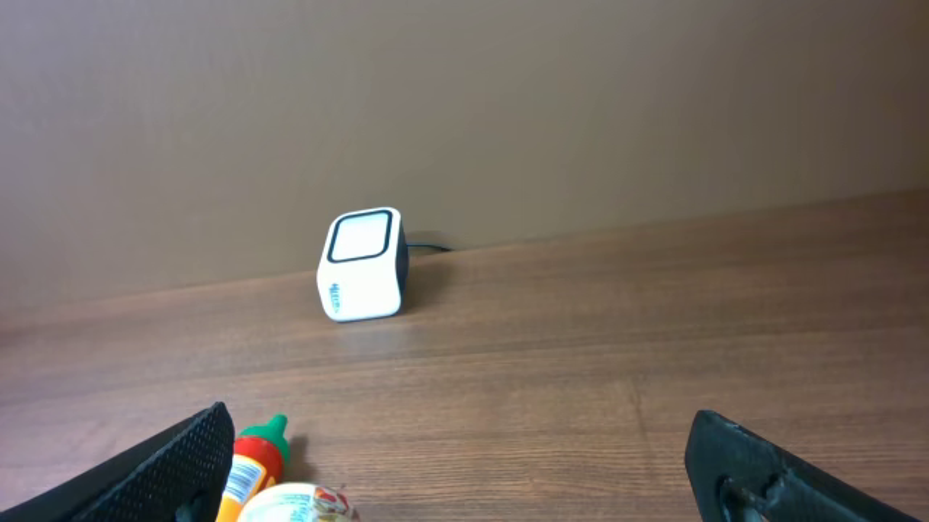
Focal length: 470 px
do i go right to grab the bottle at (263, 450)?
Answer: No
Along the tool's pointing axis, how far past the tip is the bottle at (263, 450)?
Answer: 15.8 centimeters
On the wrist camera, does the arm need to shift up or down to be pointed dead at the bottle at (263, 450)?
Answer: Down
